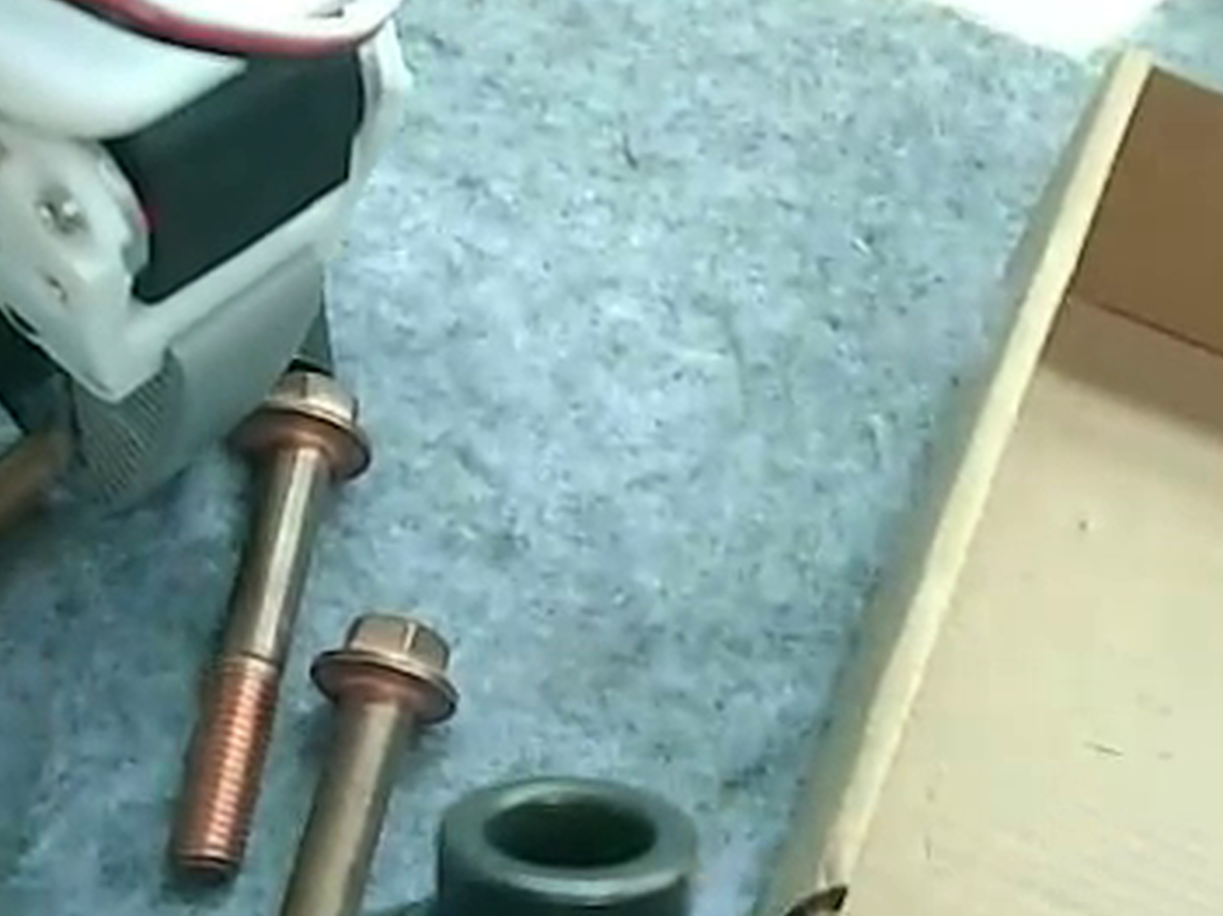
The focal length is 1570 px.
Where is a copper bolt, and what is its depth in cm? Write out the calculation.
Position in the image: (301, 440)
Opposite edges: (170, 858), (324, 373)
Size in pixels = √((324 - 170)² + (858 - 373)²) = 509 px
Actual size ≈ 7.4 cm
Depth = focal length · actual size / size in pixels = 1570 · 7.4 / 509 = 22.8 cm
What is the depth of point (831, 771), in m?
0.199
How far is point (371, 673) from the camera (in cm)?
21.3
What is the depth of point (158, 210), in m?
0.156
